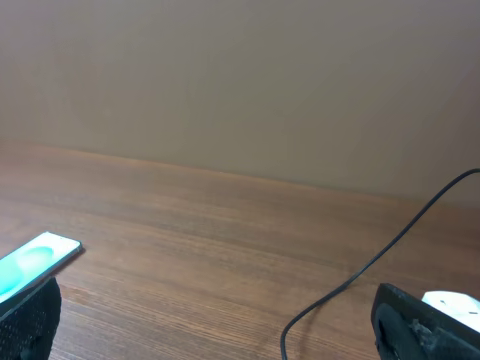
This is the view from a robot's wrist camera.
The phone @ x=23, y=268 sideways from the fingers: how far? 222 mm left
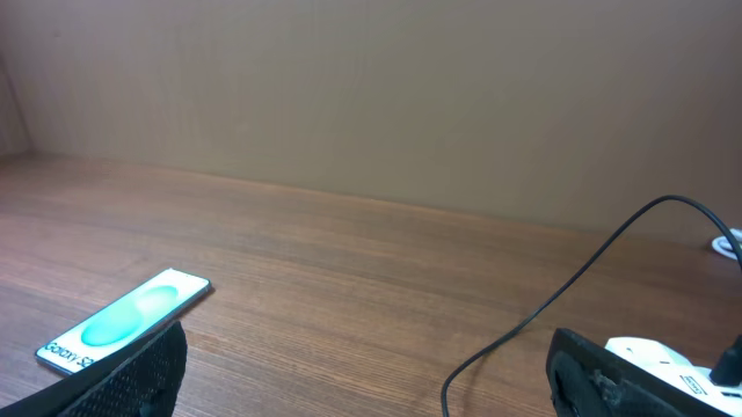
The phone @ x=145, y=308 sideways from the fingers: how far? 221 mm left
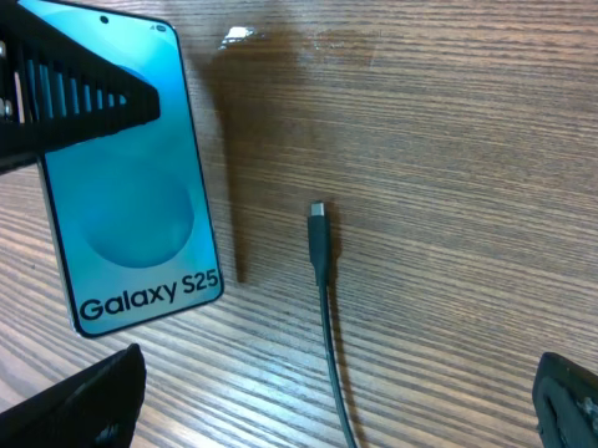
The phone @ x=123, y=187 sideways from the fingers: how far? 97 mm left
